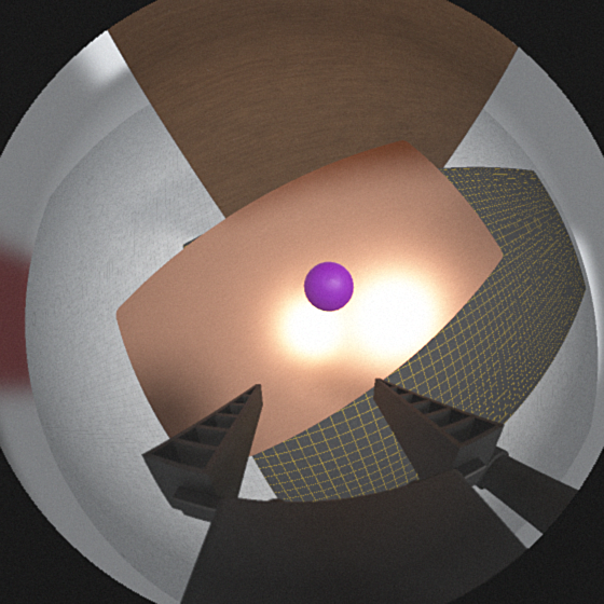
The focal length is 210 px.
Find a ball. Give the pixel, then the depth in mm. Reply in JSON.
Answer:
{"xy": [328, 286], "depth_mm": 204}

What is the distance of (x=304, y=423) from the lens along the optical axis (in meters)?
0.233

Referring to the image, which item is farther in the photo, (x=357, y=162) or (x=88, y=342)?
(x=88, y=342)

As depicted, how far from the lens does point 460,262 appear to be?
26.1cm

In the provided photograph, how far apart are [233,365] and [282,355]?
0.214 ft

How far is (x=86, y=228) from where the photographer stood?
1.245 m

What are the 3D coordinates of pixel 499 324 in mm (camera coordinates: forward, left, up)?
(241, -340, -38)

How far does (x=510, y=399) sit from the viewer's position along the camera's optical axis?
21.5 cm

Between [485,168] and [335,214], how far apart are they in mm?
471

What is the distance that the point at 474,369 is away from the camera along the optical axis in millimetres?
233

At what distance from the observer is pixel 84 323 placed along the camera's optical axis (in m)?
1.065

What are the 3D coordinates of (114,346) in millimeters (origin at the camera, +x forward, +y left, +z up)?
(1022, 1316, -315)

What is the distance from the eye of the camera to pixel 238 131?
0.410m

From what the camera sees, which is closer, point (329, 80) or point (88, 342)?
point (329, 80)

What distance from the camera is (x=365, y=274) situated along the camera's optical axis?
0.862ft

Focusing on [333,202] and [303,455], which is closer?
[303,455]

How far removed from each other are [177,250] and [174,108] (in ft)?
3.239

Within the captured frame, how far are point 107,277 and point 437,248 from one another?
76.08 inches
